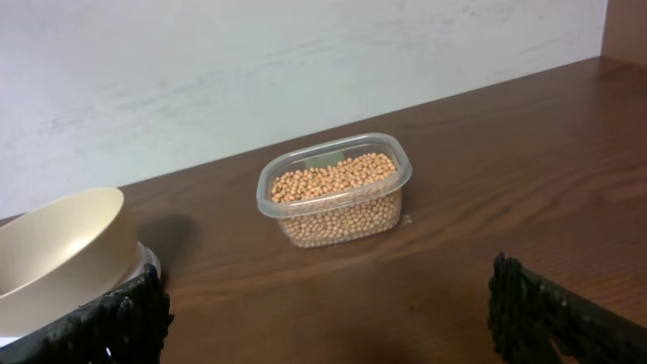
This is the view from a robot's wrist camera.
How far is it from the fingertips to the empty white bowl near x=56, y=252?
42.3cm.
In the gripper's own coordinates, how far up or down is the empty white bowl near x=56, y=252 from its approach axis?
Down 16.3cm.
